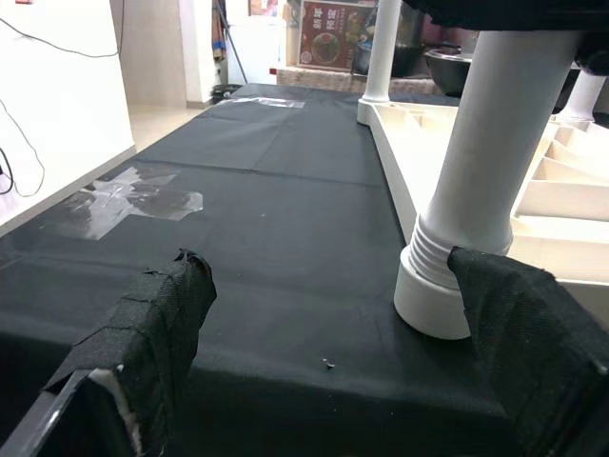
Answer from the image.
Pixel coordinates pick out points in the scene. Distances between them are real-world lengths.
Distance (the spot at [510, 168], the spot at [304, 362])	137 mm.
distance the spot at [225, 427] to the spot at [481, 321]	157 mm.
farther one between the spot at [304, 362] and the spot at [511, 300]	The spot at [304, 362].
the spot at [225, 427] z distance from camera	197 mm.
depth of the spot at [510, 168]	177 mm.
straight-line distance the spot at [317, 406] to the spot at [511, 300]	137 mm.
